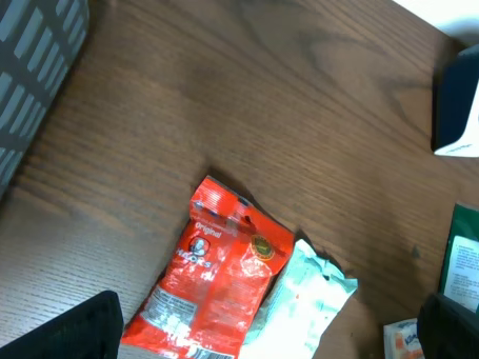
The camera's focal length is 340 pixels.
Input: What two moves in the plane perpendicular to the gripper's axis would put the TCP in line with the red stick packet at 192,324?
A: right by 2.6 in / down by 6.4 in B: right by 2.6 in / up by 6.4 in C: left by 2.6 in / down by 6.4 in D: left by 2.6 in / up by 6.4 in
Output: C: left by 2.6 in / down by 6.4 in
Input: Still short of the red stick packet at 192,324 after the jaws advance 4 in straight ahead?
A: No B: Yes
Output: B: Yes
